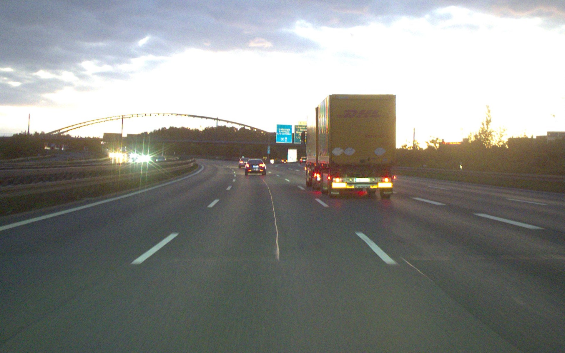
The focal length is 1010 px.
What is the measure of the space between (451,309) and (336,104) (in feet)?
96.9

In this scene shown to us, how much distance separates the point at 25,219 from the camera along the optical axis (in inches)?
988

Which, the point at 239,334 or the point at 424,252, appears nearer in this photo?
the point at 239,334

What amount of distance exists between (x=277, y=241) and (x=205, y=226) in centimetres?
499

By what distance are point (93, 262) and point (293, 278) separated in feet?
11.9

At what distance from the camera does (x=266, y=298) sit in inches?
441

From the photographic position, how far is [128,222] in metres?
24.2

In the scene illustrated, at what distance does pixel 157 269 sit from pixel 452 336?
241 inches

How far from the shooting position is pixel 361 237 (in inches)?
748

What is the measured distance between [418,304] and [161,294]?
2945mm

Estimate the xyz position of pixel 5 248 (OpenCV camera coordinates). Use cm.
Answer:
(-475, 129, 1737)

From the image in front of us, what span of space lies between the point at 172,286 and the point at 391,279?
2.77 m

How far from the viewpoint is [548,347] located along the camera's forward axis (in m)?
8.10

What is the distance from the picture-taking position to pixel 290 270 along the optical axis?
1384 cm

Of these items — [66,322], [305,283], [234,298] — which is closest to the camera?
[66,322]

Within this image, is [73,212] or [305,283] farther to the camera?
[73,212]

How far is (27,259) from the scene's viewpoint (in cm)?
1550

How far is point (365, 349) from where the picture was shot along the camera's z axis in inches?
316

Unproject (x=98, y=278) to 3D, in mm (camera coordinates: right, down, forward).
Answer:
(-2330, 1345, 12903)

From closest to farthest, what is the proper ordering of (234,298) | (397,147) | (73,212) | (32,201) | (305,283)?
(234,298) → (305,283) → (73,212) → (32,201) → (397,147)

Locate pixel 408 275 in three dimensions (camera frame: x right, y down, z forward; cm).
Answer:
(166, 133, 1308)

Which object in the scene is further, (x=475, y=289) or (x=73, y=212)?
(x=73, y=212)

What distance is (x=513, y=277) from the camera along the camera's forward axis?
42.6ft
